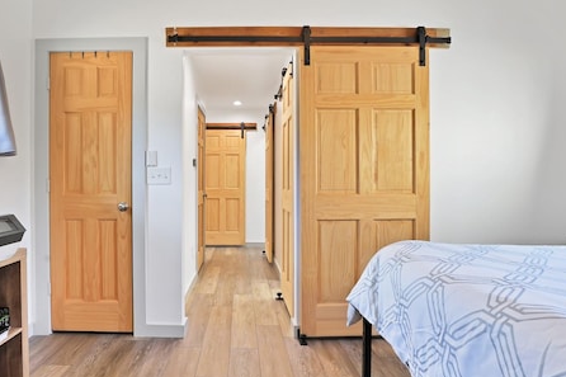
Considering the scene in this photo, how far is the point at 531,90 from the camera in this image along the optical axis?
2828 millimetres

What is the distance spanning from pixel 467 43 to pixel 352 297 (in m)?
2.02

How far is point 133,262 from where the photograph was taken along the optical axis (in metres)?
2.47

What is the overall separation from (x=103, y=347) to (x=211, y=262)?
2.84m

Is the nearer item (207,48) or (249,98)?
(207,48)

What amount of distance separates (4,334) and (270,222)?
3786mm

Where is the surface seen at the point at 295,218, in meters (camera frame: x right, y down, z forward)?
(0.07, 0.22, 2.66)

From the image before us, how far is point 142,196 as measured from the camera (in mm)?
2477

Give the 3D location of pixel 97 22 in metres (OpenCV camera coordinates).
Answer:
(-1.32, -1.18, 2.43)

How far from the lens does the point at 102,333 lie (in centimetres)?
247

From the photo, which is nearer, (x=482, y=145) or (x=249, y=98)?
(x=482, y=145)

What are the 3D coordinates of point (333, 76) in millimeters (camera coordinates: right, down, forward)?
(332, -776, 2592)

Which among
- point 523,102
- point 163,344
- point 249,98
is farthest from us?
point 249,98

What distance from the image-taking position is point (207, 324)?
108 inches

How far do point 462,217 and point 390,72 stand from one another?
3.74ft

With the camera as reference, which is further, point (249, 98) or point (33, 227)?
point (249, 98)

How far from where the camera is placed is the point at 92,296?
8.11ft

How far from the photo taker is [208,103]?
5.05 m

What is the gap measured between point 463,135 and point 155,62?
2.24m

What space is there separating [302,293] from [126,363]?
3.97ft

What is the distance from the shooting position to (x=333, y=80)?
102 inches

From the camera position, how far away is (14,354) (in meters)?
1.59

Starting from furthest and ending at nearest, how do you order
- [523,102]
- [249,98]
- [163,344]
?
1. [249,98]
2. [523,102]
3. [163,344]
